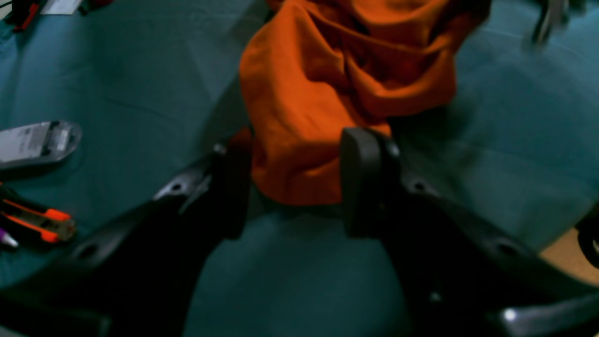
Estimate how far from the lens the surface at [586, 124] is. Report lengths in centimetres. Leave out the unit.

24.1

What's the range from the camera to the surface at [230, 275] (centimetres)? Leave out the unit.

22.4

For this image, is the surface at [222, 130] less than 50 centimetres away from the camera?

Yes

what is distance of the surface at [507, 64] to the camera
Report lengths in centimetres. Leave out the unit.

27.3

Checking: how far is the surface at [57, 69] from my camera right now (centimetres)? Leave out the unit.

33.5

